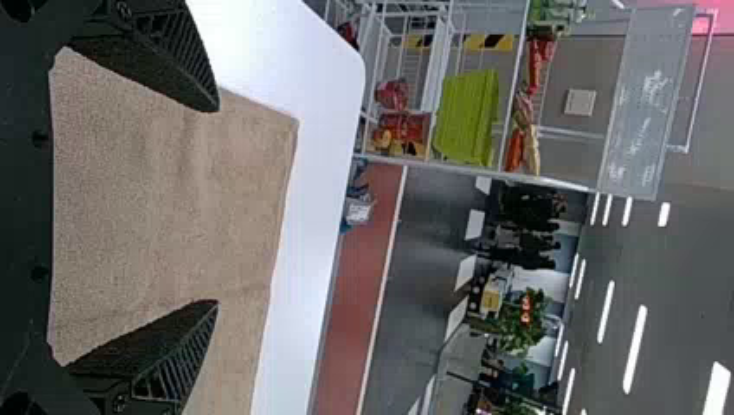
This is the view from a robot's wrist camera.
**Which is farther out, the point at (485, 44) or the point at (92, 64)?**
The point at (485, 44) is more distant.

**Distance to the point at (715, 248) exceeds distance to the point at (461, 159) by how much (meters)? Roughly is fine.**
2.3 m, approximately.

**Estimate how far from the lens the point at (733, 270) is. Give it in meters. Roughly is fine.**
Looks like 3.3 m.

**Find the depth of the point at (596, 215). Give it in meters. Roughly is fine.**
Roughly 10.5 m.

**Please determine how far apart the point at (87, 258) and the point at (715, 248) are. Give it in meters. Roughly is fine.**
Just about 5.1 m.

